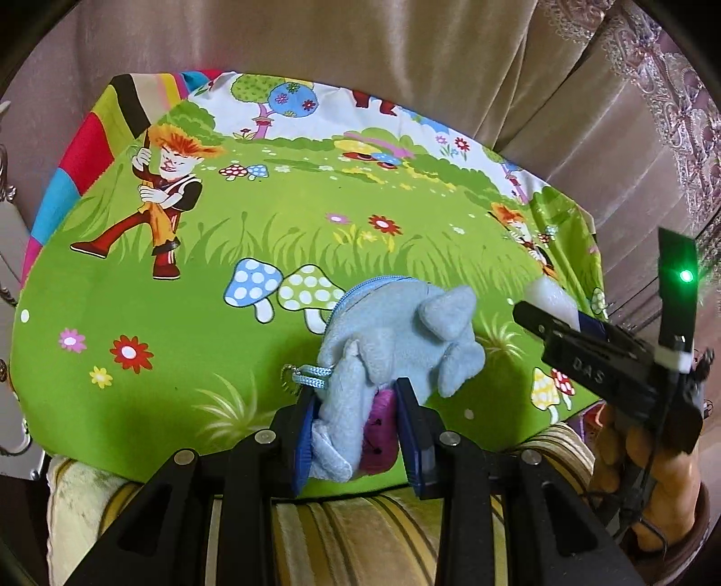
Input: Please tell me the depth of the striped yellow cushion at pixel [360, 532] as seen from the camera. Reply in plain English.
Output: The striped yellow cushion at pixel [360, 532] sits 12.0cm from the camera.
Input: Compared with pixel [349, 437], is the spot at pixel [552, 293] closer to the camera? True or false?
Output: False.
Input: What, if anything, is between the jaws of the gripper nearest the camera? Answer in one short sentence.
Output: A soft, plush light-blue item with a zipper is between the jaws.
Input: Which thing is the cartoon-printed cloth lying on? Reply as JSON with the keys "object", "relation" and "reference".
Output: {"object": "cartoon-printed cloth", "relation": "on", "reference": "striped upholstered seat"}
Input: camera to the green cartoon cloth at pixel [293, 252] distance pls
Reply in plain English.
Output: The photo places the green cartoon cloth at pixel [293, 252] at a depth of 25.0cm.
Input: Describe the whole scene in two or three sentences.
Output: A black gripper reaches toward a plush blue item in front of a bright green cloth printed with cartoon characters, mushrooms and flowers. The cloth is spread over a seat with striped upholstery, with beige curtains and lace trim behind it. At the right, a hand holds a second black device with a glowing green light.
